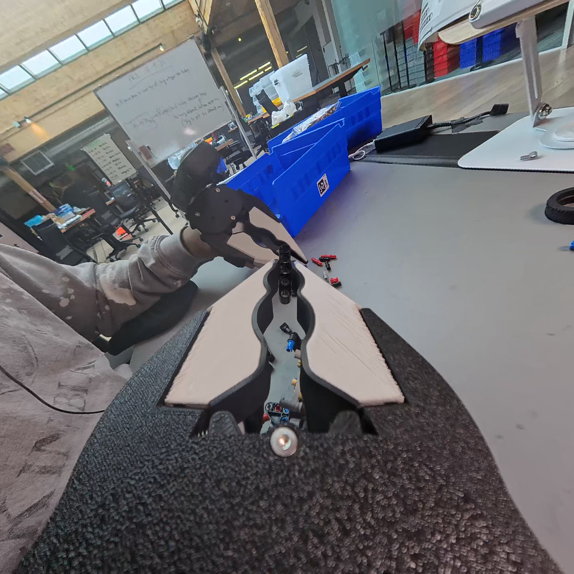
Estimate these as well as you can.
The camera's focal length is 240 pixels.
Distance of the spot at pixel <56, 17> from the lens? About 3.46 m
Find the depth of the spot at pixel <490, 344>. About 0.17 m
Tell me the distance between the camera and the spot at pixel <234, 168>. About 4.08 m
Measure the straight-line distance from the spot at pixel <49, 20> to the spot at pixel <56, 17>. About 0.11 m
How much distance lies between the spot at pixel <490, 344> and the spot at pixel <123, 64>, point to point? About 7.58 m
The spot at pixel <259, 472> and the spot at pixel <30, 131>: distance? About 7.73 m
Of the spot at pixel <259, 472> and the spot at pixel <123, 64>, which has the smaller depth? The spot at pixel <259, 472>
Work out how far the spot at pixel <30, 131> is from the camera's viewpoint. About 4.85 m
